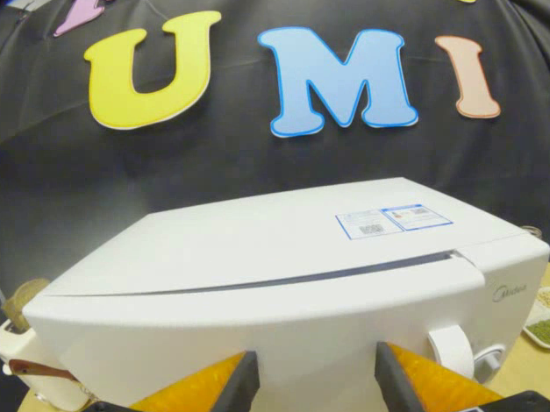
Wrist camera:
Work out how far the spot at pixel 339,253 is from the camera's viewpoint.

The spot at pixel 339,253 lies at roughly 17.6 centimeters from the camera.

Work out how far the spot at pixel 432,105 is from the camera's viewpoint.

The spot at pixel 432,105 lies at roughly 59.6 centimeters from the camera.

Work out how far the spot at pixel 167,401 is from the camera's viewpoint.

The spot at pixel 167,401 lies at roughly 8.0 centimeters from the camera.

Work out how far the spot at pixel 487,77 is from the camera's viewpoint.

The spot at pixel 487,77 lies at roughly 56.3 centimeters from the camera.

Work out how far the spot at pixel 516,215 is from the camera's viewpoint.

The spot at pixel 516,215 lies at roughly 60.0 centimeters from the camera.

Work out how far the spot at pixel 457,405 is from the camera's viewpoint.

The spot at pixel 457,405 lies at roughly 5.9 centimeters from the camera.

